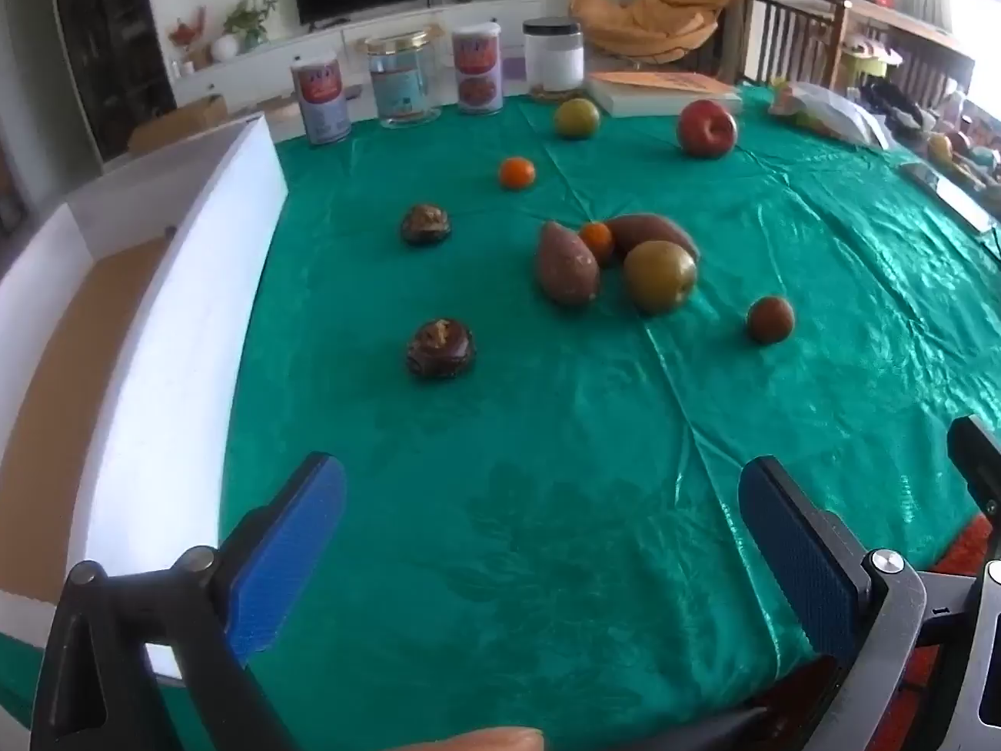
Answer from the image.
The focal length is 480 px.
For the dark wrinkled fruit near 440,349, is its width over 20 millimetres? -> yep
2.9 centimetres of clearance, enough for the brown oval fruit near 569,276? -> nope
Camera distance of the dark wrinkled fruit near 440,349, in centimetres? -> approximately 28 centimetres
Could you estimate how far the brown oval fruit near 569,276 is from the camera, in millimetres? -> approximately 303 millimetres
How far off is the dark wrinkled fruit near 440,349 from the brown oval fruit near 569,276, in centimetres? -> approximately 9 centimetres
